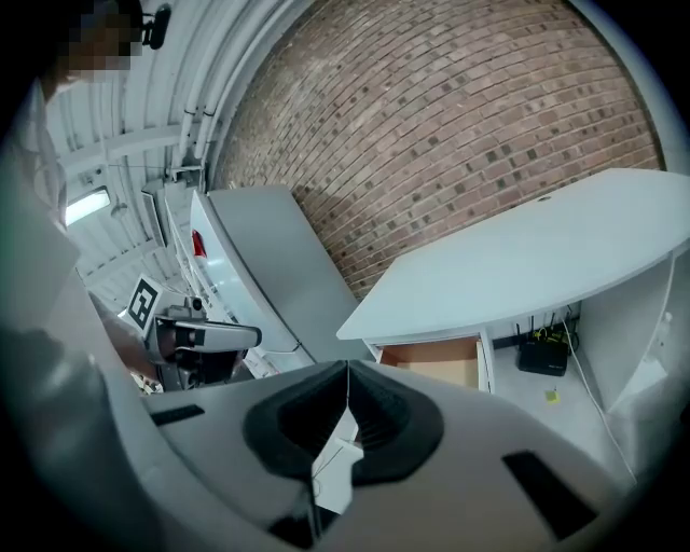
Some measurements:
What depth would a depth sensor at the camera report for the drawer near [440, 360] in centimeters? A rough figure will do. about 42 centimeters
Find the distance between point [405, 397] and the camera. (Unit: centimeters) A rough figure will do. about 6 centimeters
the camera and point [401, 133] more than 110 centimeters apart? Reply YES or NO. NO
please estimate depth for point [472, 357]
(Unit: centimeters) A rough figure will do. about 35 centimeters
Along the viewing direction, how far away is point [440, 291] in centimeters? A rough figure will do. about 35 centimeters
